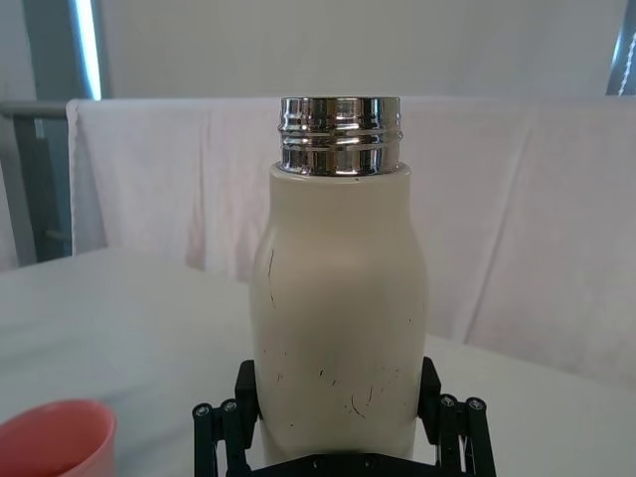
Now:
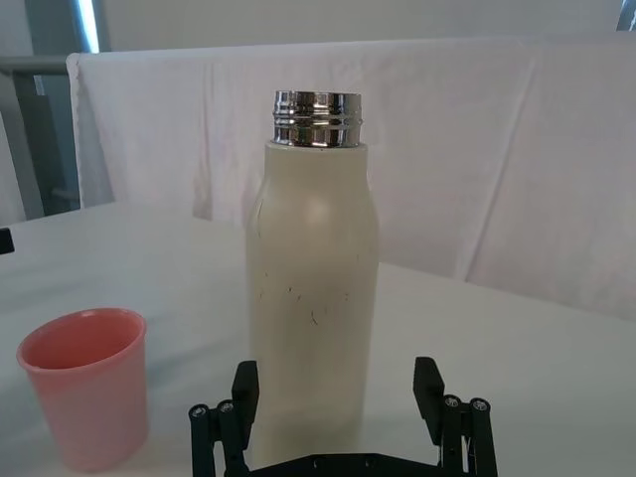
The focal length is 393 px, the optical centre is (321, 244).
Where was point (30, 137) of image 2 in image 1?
[26, 179]
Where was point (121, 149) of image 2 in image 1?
[116, 194]
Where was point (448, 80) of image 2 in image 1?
[444, 139]
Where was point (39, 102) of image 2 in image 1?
[38, 145]
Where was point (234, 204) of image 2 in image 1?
[227, 252]
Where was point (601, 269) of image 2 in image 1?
[607, 334]
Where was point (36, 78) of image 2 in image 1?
[36, 121]
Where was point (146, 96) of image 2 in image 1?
[143, 144]
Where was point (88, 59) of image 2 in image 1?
[88, 105]
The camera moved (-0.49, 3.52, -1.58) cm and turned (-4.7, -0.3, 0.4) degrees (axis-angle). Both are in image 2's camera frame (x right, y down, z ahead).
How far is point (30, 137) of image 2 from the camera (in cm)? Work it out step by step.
Match in image 1: (26, 179)
Lens distortion: small
With the camera's turn undone = (26, 179) rotated by (4.7, 0.3, -0.4) degrees = (24, 148)
Shift in y = 148 − 137 = 11 px
Pixels from centre = 148 − 244 = -96 px
Depth = (focal length × move down − pixels from centre × move ahead) ÷ shift = (393 × 3.52 − (-96) × (-1.58)) ÷ 11 = (1383.36 − 151.68) ÷ 11 = 1231.68 ÷ 11 = 112.0 cm
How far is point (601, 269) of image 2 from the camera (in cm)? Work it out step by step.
Match in image 1: (607, 334)
Lens distortion: small
With the camera's turn undone = (607, 334) rotated by (4.7, 0.3, -0.4) degrees = (606, 299)
Shift in y = 299 − 269 = 30 px
Pixels from centre = 299 − 244 = 55 px
Depth = (focal length × move down − pixels from centre × move ahead) ÷ shift = (393 × 3.52 − 55 × (-1.58)) ÷ 30 = (1383.36 − (-86.9)) ÷ 30 = 1470.26 ÷ 30 = 49.0 cm
